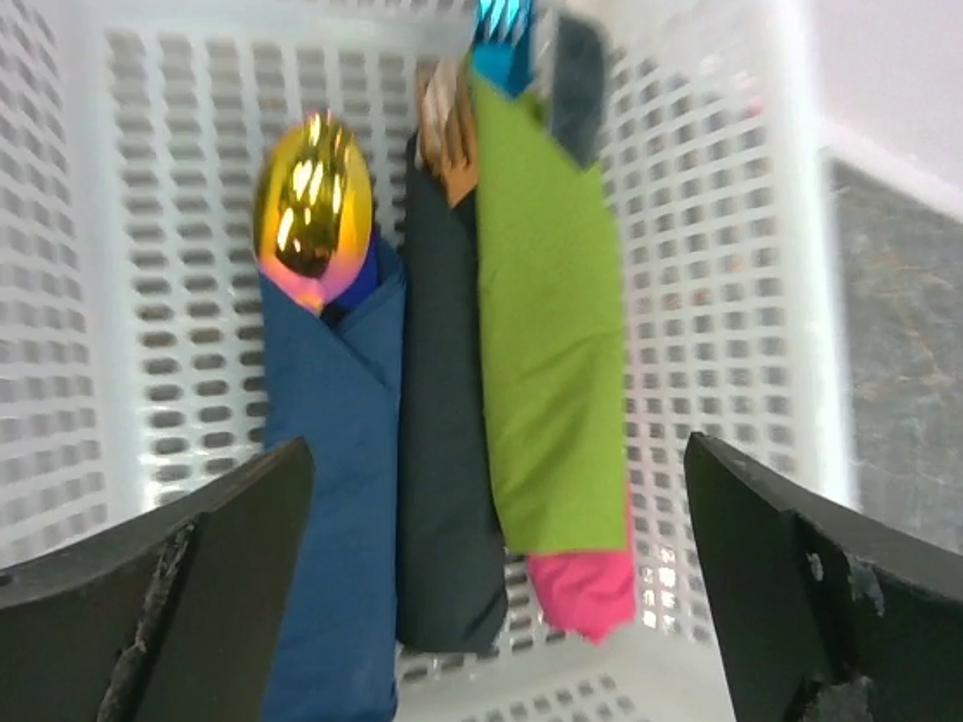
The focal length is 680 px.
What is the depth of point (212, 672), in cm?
9.9
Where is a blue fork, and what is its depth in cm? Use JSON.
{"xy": [505, 4], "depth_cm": 25.0}
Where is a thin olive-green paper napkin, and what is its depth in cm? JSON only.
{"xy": [549, 276], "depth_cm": 24.9}
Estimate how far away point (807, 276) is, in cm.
22.8
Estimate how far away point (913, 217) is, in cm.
39.9
